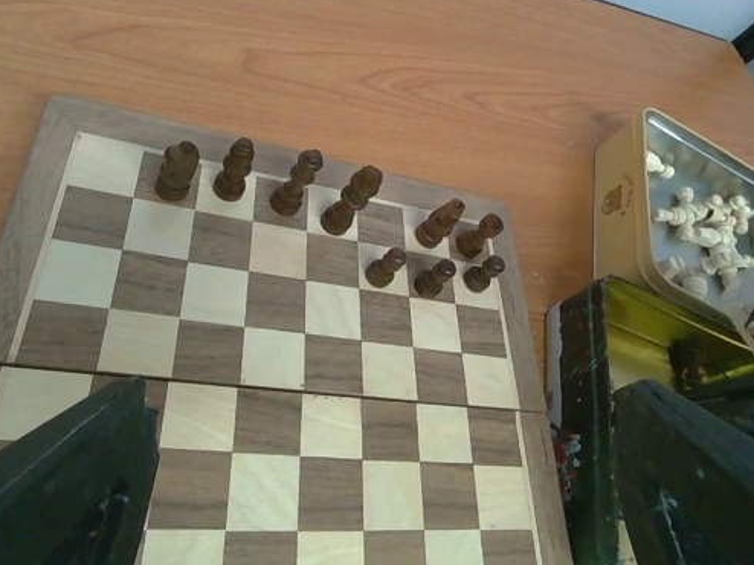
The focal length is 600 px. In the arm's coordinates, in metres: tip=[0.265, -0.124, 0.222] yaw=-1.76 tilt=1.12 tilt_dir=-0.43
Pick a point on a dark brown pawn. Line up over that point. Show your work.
Dark brown pawn: pixel (287, 196)
Spot straight below the gripper: (169, 549)
Error right in the picture ≈ 0.023 m
Error up in the picture ≈ 0.163 m
Picture right, in the arm's axes = (cos(yaw), sin(yaw)) = (cos(-1.76), sin(-1.76)) = (-0.188, -0.982)
Picture up, in the arm's axes = (-sin(yaw), cos(yaw)) = (0.982, -0.188)
Move = error right · picture right + error up · picture up = 0.023 · (-0.188, -0.982) + 0.163 · (0.982, -0.188) = (0.156, -0.053) m
Goal = tip + move = (0.265, -0.124) + (0.156, -0.053) = (0.421, -0.177) m
Distance to move = √(0.156² + (-0.053)²) = 0.165 m
Lined up already (within 0.02 m)? 0.165 ≥ 0.02, so no
